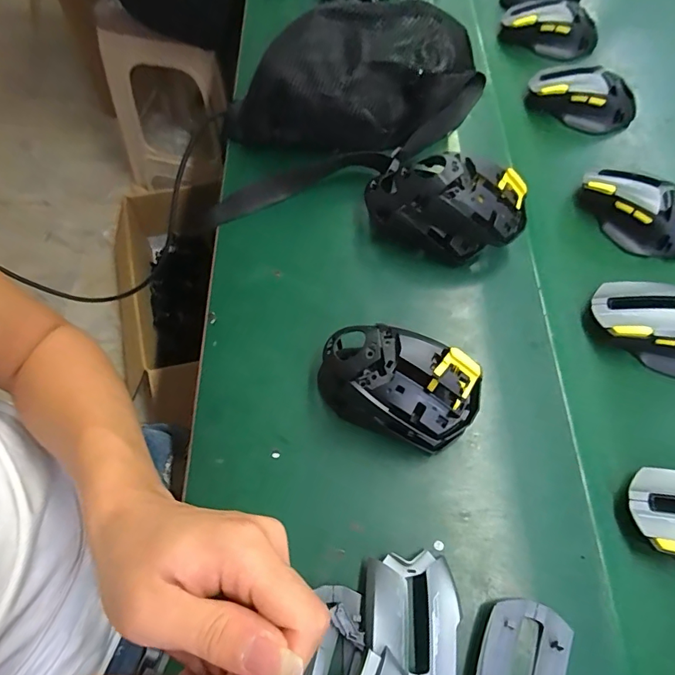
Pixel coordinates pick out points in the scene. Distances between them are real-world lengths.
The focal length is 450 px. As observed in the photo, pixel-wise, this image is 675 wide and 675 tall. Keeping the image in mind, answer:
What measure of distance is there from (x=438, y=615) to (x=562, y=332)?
0.262 m

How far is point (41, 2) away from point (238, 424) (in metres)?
1.599

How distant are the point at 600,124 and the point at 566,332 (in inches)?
10.64

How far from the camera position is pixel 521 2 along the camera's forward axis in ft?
2.038

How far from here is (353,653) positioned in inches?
10.78

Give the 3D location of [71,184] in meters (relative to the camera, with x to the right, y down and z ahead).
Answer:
(-0.792, -0.448, 1.358)

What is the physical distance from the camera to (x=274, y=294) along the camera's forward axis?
416mm

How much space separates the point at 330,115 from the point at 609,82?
303mm

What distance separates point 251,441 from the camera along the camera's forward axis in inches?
13.63

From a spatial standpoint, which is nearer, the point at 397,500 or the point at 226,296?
the point at 397,500

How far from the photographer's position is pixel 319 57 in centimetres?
45.2

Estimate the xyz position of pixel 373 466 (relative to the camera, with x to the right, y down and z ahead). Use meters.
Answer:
(0.028, 0.101, 0.340)

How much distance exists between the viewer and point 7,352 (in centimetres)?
31.7

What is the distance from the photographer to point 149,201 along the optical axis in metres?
1.140

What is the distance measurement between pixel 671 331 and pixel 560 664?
264 millimetres

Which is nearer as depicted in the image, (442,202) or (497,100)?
(442,202)

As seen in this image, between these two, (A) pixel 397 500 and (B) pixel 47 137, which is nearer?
(A) pixel 397 500

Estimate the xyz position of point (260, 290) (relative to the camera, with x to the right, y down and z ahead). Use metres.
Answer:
(-0.072, -0.041, 0.420)

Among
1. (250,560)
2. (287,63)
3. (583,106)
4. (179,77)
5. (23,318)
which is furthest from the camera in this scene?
(179,77)

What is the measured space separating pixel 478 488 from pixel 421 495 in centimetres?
4.4

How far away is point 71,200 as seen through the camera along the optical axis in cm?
134.5

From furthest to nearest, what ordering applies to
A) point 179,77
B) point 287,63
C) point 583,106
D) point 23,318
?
point 179,77, point 583,106, point 287,63, point 23,318

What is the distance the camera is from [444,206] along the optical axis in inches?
15.47
